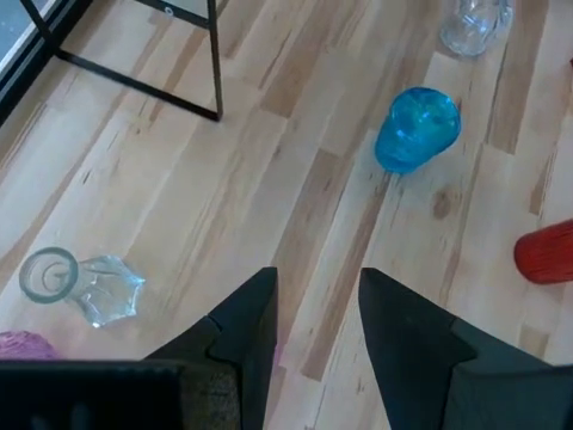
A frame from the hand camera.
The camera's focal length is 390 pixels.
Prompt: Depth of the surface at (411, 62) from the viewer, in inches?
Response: 19.2 inches

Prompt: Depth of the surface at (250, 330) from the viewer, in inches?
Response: 2.7 inches

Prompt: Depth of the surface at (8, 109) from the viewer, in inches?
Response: 16.1 inches

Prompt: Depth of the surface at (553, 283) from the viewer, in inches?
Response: 15.9 inches

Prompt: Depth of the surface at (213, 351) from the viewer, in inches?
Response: 2.4 inches

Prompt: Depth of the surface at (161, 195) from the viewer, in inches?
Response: 16.0 inches

